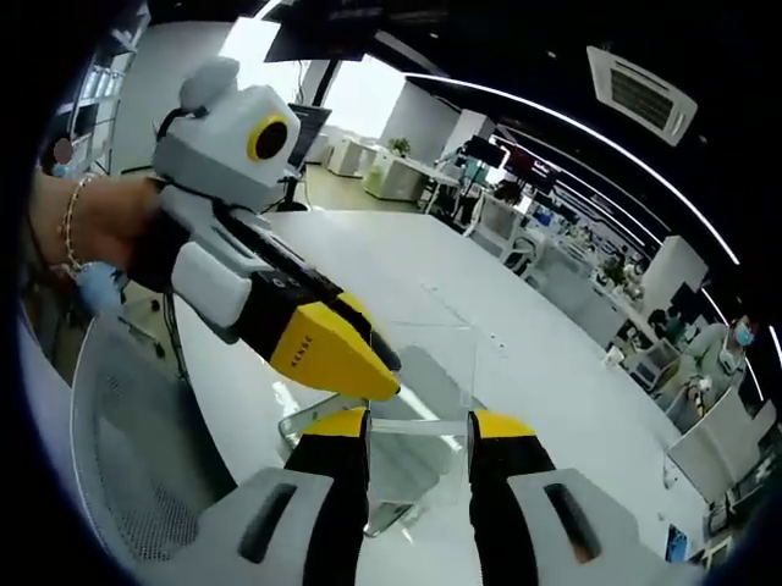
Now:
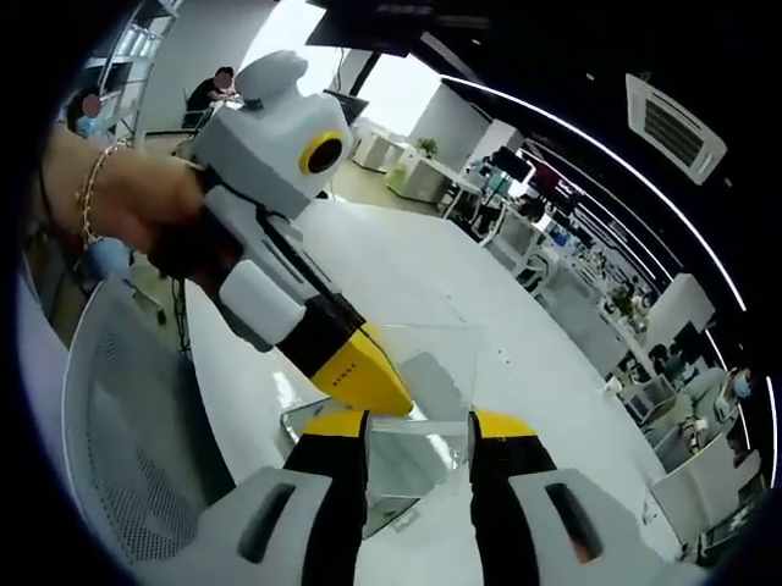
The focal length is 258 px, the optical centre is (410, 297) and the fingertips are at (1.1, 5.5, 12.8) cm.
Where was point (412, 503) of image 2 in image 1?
[417, 497]
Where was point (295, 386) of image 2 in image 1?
[293, 395]
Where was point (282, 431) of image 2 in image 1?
[283, 439]
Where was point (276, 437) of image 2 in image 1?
[278, 446]
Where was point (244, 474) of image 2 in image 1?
[245, 476]
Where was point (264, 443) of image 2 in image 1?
[267, 451]
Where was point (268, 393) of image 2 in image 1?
[265, 402]
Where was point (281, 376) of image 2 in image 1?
[280, 387]
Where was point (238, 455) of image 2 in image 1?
[240, 461]
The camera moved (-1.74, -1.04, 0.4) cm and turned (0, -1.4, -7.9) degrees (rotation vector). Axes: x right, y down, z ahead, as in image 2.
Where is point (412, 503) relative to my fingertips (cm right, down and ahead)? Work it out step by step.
Same point in image 1: (417, 497)
Lens distortion: too large to triangulate
Depth ≈ 22.3 cm
Right of the camera ≈ 0.2 cm
Down from the camera ≈ 23.4 cm
Offset = (right, down, depth) - fingertips = (0.2, 23.4, 22.3) - (1.1, 5.5, 12.8) = (-0.9, 17.9, 9.5) cm
Would closing now pinch that exact spot? no
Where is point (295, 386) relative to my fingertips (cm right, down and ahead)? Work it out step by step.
Same point in image 1: (293, 395)
Lens distortion: too large to triangulate
Depth ≈ 31.1 cm
Right of the camera ≈ -15.7 cm
Down from the camera ≈ 12.1 cm
Offset = (right, down, depth) - fingertips = (-15.7, 12.1, 31.1) - (1.1, 5.5, 12.8) = (-16.8, 6.6, 18.3) cm
Would closing now pinch that exact spot? no
